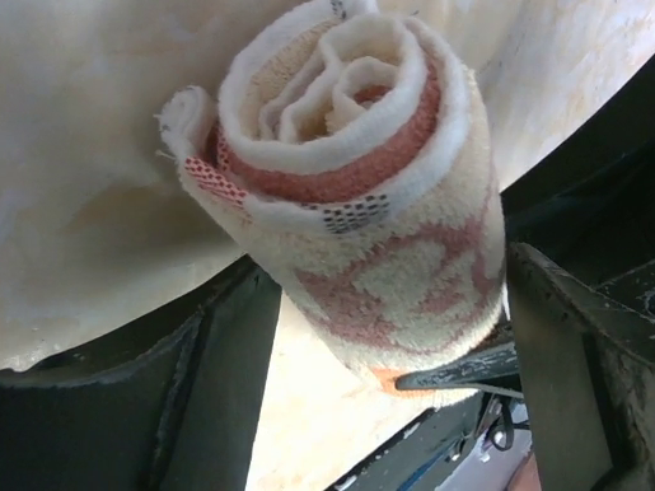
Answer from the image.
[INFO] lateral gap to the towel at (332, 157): Left by 1.0 cm
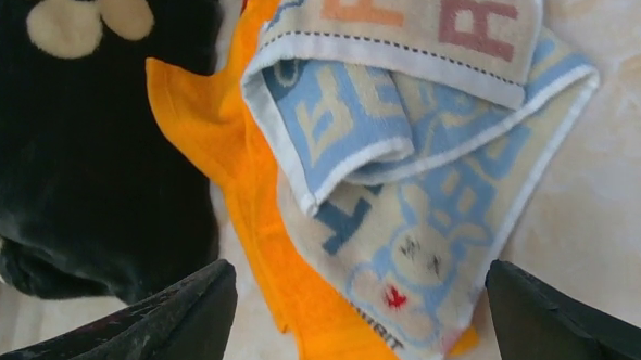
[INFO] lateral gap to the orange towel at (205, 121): Left by 12.3 cm
